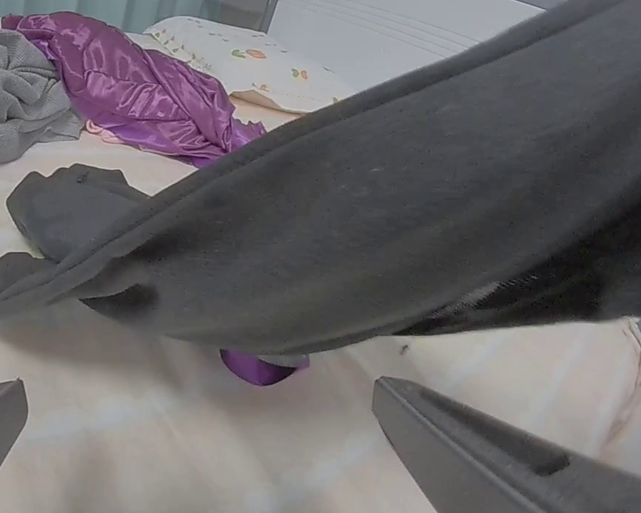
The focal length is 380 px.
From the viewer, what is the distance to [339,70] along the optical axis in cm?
103.5

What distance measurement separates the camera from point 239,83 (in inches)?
28.04

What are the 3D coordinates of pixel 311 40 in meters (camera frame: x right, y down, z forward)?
(0.001, -0.671, 1.102)

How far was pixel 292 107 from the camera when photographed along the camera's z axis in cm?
81.4

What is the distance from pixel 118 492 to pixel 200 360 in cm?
9.8

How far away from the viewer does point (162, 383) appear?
0.699ft

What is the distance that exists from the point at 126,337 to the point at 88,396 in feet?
0.17

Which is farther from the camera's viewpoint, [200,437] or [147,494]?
[200,437]

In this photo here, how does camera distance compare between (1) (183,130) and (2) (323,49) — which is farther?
(2) (323,49)

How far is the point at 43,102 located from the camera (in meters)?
0.32

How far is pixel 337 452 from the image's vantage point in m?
0.23

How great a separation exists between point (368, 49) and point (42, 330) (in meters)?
1.02

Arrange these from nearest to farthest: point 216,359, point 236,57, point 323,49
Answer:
point 216,359 → point 236,57 → point 323,49

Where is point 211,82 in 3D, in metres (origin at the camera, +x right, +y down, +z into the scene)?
(-0.144, -0.245, 0.486)

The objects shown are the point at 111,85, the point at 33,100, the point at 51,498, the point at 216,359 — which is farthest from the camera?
the point at 111,85

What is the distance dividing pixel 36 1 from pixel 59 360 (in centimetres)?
152.1

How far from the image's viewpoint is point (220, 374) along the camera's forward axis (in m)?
0.24

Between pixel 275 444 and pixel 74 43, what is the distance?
463 millimetres

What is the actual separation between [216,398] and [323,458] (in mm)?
74

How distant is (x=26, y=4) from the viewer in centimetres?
92.2

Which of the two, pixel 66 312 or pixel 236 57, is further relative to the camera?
pixel 236 57

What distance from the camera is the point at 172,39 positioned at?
0.94 metres

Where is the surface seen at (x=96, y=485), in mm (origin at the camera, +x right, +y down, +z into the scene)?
(-99, 116, 151)
